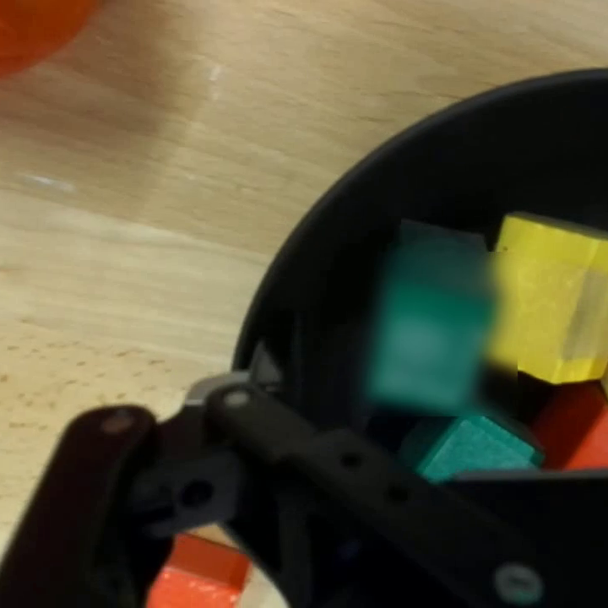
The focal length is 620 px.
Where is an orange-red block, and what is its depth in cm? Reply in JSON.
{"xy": [203, 575], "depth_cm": 21.6}
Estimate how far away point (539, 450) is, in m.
0.19
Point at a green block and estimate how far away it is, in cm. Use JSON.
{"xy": [436, 302], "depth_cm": 15.2}
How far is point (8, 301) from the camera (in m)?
0.20
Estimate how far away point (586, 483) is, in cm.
9.4
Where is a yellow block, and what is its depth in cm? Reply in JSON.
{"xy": [567, 264], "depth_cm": 15.6}
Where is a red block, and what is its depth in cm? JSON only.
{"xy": [589, 440], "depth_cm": 18.1}
